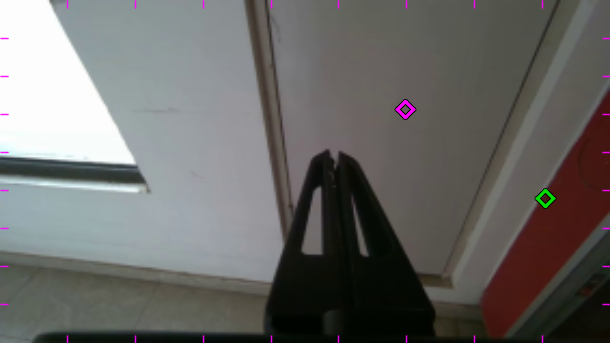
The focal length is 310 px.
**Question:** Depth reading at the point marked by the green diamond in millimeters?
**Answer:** 703 mm

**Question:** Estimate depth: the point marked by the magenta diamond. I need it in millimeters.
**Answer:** 679 mm

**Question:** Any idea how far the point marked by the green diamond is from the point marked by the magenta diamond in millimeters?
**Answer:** 381 mm

